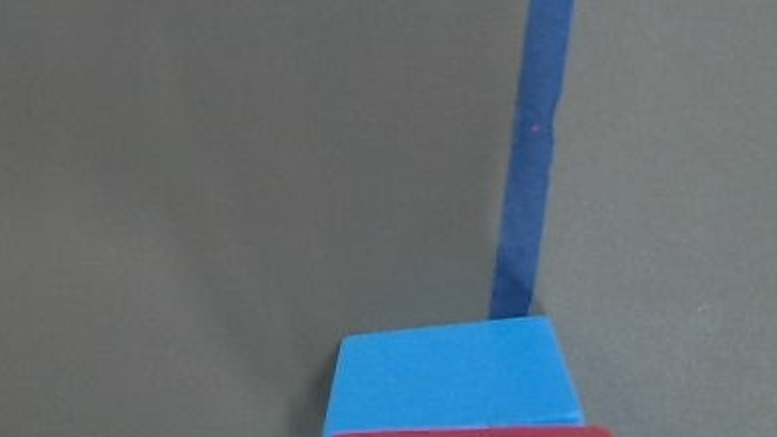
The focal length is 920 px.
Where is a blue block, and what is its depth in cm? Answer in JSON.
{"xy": [433, 392], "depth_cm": 18.2}
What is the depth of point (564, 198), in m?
0.21
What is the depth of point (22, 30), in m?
0.20
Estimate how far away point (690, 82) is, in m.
0.21
